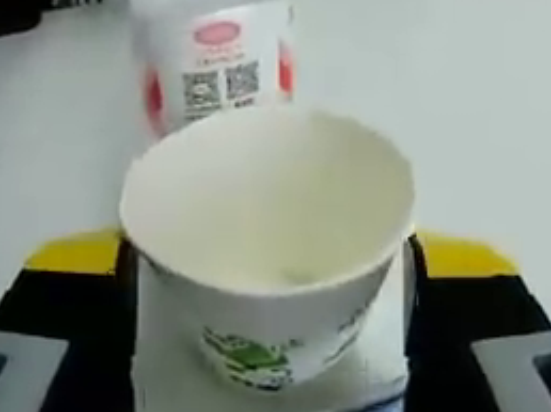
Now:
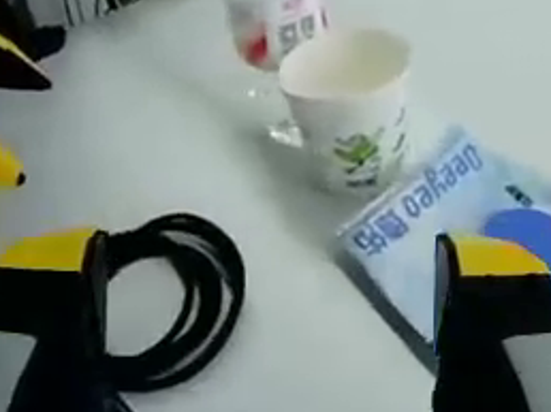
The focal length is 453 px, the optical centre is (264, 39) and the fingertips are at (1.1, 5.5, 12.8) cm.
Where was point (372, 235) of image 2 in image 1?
out of view
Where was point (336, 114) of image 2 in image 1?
[209, 299]
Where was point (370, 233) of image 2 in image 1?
out of view
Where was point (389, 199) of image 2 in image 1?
out of view
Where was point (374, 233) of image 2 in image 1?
out of view
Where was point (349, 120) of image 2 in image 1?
[232, 314]
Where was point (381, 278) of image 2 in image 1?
out of view
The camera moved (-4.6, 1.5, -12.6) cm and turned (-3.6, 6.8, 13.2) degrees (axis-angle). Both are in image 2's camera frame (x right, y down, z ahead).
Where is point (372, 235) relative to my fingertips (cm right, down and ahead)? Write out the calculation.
Match in image 1: out of view, so can't triangulate
Depth: about 20.0 cm
Right of the camera: about 5.2 cm
Down from the camera: about 9.5 cm
From the fingertips = (right, down, depth) - fingertips = (5.2, 9.5, 20.0) - (1.1, 5.5, 12.8) = (4.1, 4.0, 7.2) cm
If I closed now, would that point be between the fingertips? no
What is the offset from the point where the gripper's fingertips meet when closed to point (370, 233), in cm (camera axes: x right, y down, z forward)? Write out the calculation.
Match in image 1: out of view, so can't triangulate
Depth: about 20.1 cm
Right of the camera: about 5.1 cm
Down from the camera: about 9.5 cm
From the fingertips = (right, down, depth) - fingertips = (5.1, 9.5, 20.1) - (1.1, 5.5, 12.8) = (4.0, 4.0, 7.3) cm
If I closed now, would that point be between the fingertips? no
